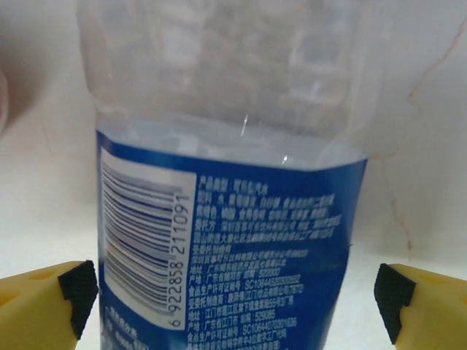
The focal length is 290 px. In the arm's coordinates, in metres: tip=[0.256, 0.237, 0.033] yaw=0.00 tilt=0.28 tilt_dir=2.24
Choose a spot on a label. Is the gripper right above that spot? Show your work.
Label: pixel (224, 255)
Spot straight below the gripper: (244, 250)
Error right in the image ≈ 0.004 m
Error up in the image ≈ 0.028 m
Image right, in the arm's axes = (cos(yaw), sin(yaw)) = (cos(0.00), sin(0.00)) = (1.000, 0.000)
Image up, in the arm's axes = (-sin(yaw), cos(yaw)) = (0.000, 1.000)
Move = error right × image right + error up × image up = 0.004 × (1.000, 0.000) + 0.028 × (0.000, 1.000) = (0.004, 0.028) m
New position = tip + move = (0.256, 0.237) + (0.004, 0.028) = (0.260, 0.265) m
Distance to move = √(0.004² + 0.028²) = 0.028 m
Lined up (within 0.02 m)? 0.028 ≥ 0.02, so no
